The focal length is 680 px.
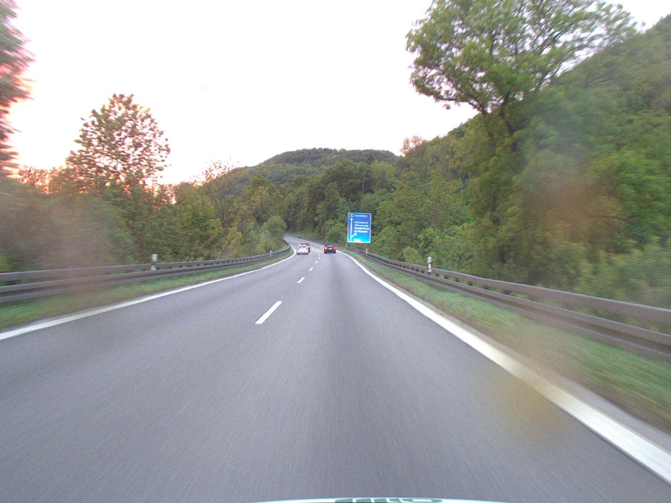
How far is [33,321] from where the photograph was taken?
13685mm

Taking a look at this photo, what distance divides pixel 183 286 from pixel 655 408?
22.7 m

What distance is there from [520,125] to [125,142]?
27134 mm

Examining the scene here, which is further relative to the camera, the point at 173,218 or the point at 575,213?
the point at 173,218

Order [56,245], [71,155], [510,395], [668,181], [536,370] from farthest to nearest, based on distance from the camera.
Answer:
[71,155]
[668,181]
[56,245]
[536,370]
[510,395]

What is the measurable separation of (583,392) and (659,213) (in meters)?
25.6

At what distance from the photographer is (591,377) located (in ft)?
26.1

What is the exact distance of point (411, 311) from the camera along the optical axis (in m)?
17.4

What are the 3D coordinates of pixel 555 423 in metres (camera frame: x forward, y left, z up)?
(6.09, -2.00, -1.49)

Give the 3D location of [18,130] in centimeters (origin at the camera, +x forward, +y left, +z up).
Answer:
(1937, 897, 328)

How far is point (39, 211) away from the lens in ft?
77.5

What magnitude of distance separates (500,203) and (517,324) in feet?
76.5

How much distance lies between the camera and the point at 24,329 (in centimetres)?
1233

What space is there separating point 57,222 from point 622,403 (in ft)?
73.4

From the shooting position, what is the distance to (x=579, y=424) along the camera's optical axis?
19.7 feet

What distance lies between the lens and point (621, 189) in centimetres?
3037

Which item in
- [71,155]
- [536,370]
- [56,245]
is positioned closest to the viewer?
[536,370]

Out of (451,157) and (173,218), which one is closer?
(451,157)

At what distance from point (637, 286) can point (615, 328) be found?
1351 centimetres

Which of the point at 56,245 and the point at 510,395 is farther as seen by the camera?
the point at 56,245

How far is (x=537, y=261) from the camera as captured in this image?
30.4m

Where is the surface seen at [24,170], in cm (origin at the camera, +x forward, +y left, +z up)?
(2042, 926, 230)

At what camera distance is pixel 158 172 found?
46559 mm
